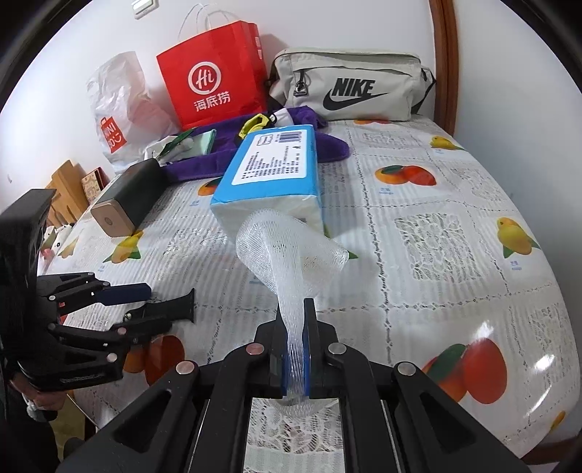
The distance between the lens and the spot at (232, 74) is 37 centimetres.
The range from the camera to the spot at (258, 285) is 18 centimetres.
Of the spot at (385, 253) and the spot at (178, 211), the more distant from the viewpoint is the spot at (178, 211).
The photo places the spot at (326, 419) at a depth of 10 centimetres.
